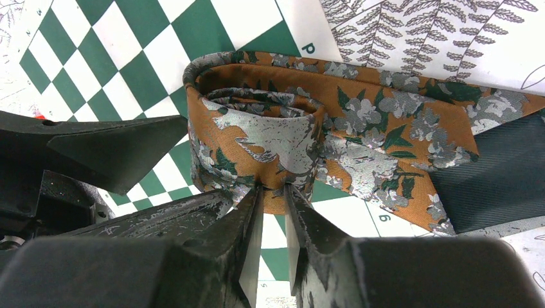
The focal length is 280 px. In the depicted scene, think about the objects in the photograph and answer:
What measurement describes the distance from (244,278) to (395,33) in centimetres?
12.3

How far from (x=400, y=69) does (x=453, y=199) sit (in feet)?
0.231

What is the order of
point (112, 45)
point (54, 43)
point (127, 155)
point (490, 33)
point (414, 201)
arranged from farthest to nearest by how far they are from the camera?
point (54, 43)
point (112, 45)
point (127, 155)
point (414, 201)
point (490, 33)

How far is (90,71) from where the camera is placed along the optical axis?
244 millimetres

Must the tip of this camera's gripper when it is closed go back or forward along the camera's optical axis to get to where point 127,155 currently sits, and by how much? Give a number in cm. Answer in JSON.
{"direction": "forward", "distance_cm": 3.5}

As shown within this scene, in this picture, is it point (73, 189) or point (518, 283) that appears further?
point (73, 189)

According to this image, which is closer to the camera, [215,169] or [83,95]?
[215,169]

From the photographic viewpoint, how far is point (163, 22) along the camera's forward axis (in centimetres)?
18.4

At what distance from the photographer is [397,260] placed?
32mm

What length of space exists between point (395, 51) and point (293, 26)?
0.054 metres

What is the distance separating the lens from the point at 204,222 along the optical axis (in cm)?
13.2

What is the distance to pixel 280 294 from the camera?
0.260 m

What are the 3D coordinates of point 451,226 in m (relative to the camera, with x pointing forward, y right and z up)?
(0.142, 0.091, -0.036)

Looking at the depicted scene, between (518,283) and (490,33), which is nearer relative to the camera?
(518,283)

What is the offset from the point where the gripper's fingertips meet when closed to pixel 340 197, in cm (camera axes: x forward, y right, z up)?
(3.1, 4.4, -0.8)

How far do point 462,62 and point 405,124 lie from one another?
0.035m

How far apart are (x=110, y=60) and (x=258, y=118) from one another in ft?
0.579

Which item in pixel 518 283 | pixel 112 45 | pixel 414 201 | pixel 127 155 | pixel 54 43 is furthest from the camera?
pixel 54 43

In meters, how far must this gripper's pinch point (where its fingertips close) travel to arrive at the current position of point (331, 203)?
0.055

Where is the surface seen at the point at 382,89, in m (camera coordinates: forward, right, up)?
(0.132, 0.051, 0.032)

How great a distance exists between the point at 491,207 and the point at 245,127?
12.4cm

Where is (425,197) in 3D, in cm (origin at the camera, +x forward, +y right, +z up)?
(14.2, 7.8, -2.1)

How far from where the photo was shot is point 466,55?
12.0 cm

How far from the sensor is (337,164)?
0.164m

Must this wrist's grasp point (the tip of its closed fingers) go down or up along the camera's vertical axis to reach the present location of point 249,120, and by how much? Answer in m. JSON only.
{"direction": "up", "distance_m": 0.034}

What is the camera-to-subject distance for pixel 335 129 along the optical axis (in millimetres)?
154

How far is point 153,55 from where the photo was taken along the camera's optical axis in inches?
7.92
